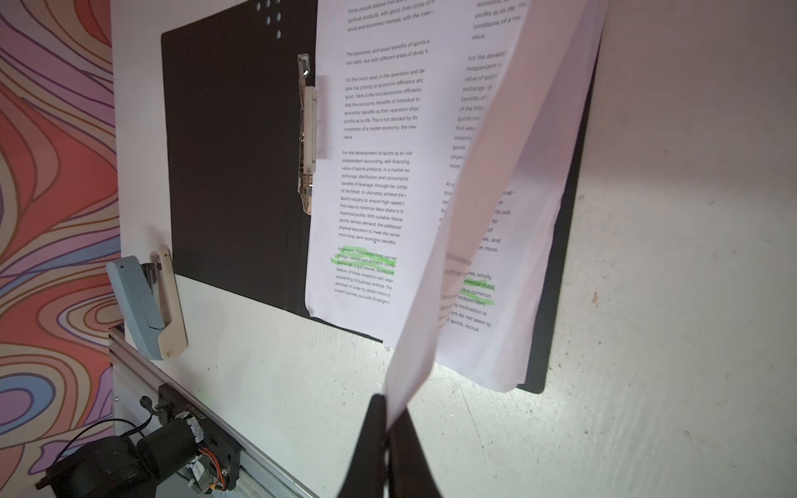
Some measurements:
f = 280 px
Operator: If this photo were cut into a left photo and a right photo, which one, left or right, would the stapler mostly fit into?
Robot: left
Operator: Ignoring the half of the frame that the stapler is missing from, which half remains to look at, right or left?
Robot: left
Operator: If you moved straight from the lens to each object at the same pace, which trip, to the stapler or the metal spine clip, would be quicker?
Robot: the metal spine clip
